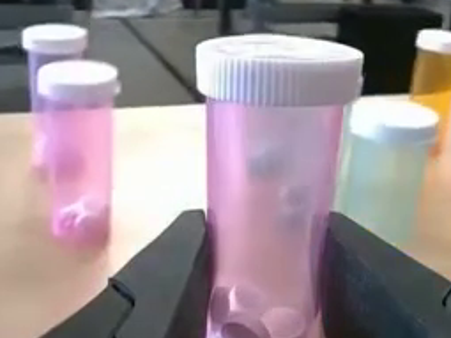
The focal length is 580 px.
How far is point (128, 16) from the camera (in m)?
4.64
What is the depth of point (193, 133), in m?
0.32
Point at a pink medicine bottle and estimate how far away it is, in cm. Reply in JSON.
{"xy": [80, 89], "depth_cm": 18.6}
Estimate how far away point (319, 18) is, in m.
3.30
